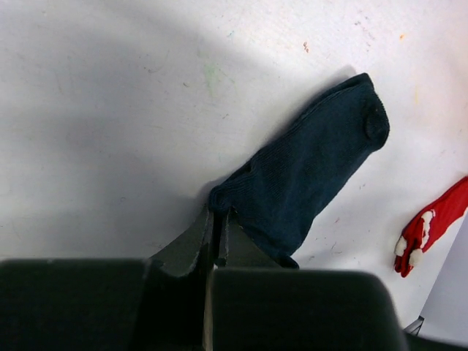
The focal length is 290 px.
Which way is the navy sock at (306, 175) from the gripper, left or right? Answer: Right.
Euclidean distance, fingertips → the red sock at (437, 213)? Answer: 38.8 cm.
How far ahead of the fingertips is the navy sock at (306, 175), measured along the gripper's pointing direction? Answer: 3.1 cm.
